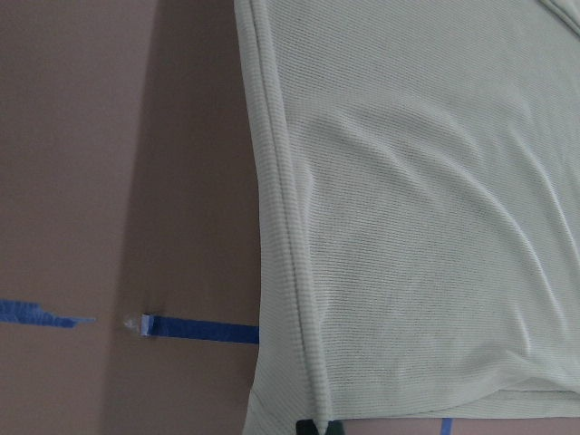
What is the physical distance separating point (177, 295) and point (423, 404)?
7.49 inches

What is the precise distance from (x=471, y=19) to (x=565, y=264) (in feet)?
0.726

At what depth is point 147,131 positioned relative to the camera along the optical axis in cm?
21.6

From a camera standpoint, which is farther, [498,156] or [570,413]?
[570,413]

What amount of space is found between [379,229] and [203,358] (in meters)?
0.136

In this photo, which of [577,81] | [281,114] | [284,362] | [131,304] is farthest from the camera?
[577,81]

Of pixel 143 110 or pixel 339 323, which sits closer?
pixel 143 110

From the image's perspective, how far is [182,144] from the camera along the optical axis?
8.81 inches

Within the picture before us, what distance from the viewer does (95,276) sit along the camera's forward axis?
207mm

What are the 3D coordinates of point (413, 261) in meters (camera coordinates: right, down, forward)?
(0.085, 0.029, 0.291)

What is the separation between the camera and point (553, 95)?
35.2cm

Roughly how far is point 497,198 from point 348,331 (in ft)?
0.528

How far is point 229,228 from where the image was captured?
236mm

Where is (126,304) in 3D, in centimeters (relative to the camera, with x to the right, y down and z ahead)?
(-8.3, 4.3, 21.3)

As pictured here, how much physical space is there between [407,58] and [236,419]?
0.825 ft

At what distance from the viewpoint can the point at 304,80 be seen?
0.252m

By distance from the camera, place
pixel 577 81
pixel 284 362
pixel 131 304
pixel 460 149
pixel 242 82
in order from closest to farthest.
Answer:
pixel 284 362 < pixel 131 304 < pixel 242 82 < pixel 460 149 < pixel 577 81

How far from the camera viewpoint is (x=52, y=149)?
19.8 cm

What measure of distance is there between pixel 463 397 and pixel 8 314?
0.295 m

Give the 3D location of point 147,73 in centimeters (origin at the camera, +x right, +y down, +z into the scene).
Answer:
(-7.3, -7.5, 21.6)

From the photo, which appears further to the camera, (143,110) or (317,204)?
(317,204)

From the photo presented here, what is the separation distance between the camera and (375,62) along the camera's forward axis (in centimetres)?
27.4

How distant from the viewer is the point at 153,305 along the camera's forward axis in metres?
0.219
